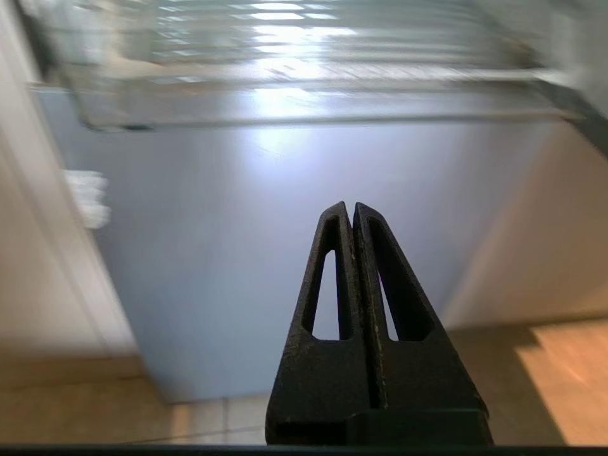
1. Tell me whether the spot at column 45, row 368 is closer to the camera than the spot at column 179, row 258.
No.
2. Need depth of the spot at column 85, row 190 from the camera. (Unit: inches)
19.7 inches.
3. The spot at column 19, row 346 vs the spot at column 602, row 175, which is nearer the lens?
The spot at column 602, row 175.
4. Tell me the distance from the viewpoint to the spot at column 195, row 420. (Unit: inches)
37.9 inches.
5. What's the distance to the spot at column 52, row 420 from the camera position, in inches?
37.5 inches.
